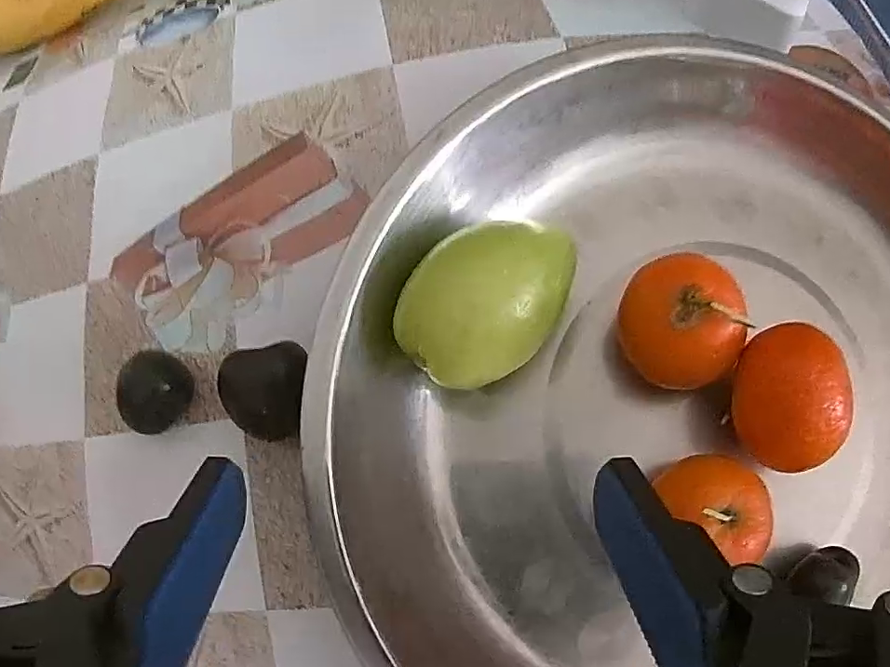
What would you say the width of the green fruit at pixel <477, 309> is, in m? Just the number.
0.037
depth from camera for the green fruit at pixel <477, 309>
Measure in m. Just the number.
0.139
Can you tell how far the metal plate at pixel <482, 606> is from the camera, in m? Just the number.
0.143
